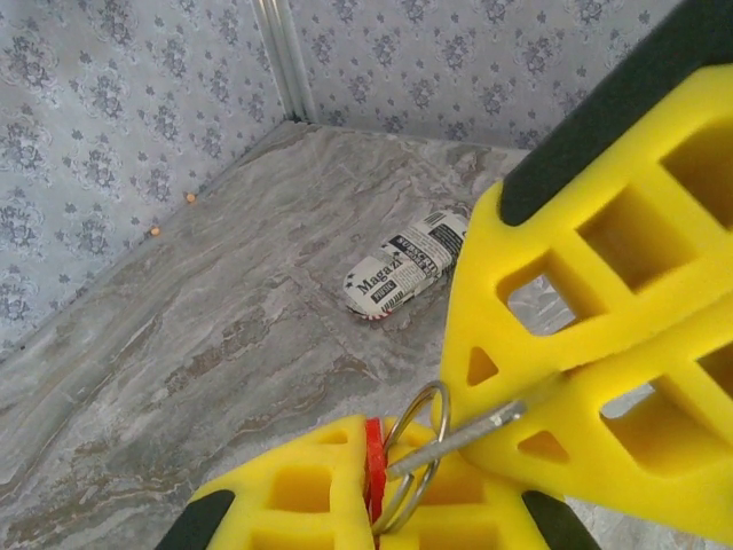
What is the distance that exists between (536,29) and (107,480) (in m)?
0.686

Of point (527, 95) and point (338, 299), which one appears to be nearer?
point (338, 299)

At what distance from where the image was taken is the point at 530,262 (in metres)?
0.056

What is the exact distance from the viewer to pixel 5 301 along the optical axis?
49.8cm

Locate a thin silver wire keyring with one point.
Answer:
(440, 397)

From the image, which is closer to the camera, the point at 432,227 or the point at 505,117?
the point at 432,227

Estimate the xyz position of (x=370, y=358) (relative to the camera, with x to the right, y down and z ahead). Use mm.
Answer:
(-1, 76, 417)

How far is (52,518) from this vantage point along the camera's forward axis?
1.170 feet

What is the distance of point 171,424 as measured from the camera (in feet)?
1.313

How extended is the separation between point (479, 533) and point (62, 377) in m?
0.526

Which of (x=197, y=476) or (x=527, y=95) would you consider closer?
(x=197, y=476)

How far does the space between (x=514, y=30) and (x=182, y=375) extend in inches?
22.96

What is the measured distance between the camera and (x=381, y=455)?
7.3 centimetres

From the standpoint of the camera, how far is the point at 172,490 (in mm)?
358

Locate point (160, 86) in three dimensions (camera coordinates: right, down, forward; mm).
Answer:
(-286, -256, 603)

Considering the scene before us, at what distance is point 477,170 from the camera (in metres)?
0.598

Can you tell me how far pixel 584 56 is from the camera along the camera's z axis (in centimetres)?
57.2

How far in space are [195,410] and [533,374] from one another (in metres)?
0.408
